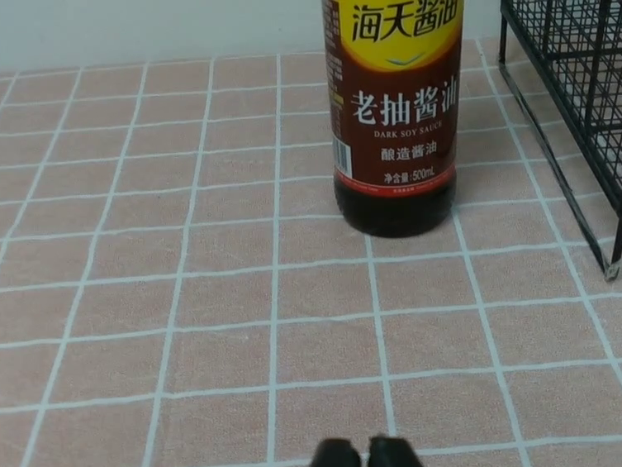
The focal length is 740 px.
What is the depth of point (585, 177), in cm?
43.6
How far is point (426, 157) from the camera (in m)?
0.372
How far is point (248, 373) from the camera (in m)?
0.336
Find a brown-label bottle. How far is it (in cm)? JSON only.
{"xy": [394, 38], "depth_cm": 32.2}
